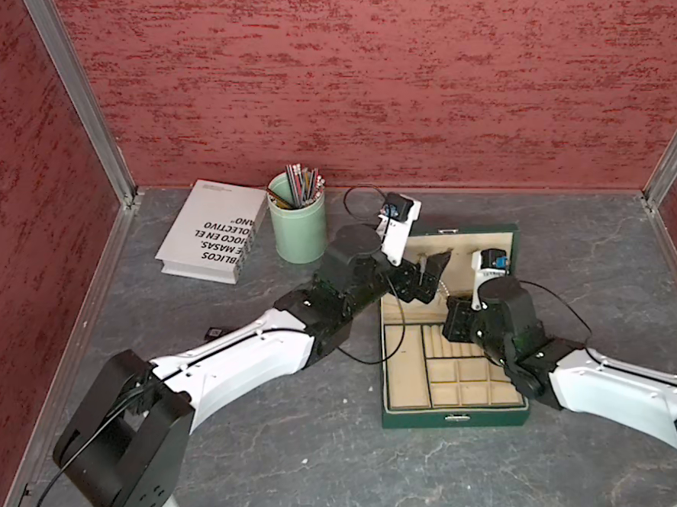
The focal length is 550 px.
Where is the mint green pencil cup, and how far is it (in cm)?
(307, 238), 104.0 cm
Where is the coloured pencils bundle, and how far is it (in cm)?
(304, 185), 104.2 cm
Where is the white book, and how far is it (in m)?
(211, 236), 1.093 m
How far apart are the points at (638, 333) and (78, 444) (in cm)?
92.4
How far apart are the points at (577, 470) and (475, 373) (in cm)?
21.0
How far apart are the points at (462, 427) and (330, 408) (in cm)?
21.9
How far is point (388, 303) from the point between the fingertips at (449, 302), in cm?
10.8
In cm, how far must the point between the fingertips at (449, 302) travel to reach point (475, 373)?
12.3
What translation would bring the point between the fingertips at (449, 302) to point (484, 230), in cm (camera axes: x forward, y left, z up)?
-3.2, -5.2, 11.9
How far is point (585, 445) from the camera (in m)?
0.88
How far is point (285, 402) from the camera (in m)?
0.93
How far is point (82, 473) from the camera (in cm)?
46.7
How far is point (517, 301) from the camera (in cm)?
69.0
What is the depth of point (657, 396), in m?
0.53
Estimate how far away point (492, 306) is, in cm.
70.8
